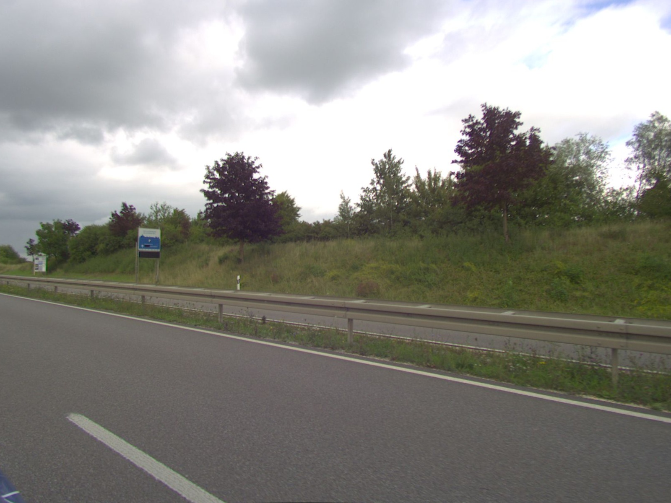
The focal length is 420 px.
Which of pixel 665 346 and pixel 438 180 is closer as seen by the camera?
pixel 665 346

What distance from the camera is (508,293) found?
19.2 m

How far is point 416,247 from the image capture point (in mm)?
26278

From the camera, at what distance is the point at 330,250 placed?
30.6 m

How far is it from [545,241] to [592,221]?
4747mm

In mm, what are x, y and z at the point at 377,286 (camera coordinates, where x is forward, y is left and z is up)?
(23656, -2320, -1874)

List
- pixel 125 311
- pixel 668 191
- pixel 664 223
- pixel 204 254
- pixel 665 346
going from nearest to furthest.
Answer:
1. pixel 665 346
2. pixel 125 311
3. pixel 664 223
4. pixel 668 191
5. pixel 204 254

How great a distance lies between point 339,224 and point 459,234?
1108cm

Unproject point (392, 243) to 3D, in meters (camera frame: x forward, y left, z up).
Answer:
(29.18, -3.91, 0.55)

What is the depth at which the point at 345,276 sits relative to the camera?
85.0 feet

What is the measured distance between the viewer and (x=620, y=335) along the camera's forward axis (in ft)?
16.6

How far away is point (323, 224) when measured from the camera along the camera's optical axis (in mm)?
37995

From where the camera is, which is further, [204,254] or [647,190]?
[204,254]

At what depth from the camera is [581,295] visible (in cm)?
1721

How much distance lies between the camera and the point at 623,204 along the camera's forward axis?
23.8 metres

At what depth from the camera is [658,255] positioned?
57.7 feet

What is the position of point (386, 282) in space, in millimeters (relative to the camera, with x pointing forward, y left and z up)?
(23762, -2792, -1678)

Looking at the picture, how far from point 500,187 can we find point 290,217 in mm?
26522

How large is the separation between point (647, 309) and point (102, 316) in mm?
17810

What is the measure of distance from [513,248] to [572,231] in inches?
140

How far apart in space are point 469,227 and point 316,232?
1466 cm

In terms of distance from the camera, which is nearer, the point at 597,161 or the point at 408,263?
the point at 408,263

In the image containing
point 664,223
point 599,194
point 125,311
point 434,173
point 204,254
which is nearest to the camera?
point 125,311
